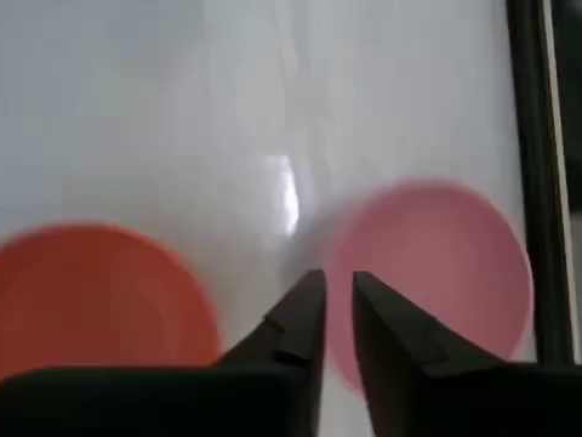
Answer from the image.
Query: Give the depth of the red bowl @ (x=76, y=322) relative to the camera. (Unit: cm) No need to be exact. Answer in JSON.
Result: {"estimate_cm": 26}
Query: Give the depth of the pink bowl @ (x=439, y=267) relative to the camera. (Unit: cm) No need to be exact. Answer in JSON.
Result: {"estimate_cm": 29}
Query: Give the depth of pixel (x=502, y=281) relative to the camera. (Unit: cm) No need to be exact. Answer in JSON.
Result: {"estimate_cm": 27}
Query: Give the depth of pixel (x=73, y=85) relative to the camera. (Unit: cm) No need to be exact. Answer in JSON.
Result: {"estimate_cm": 30}
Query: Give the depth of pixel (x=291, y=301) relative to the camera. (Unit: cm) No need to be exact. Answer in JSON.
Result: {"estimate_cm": 8}
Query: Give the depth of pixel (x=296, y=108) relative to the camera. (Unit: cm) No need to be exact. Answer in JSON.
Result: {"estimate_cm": 33}
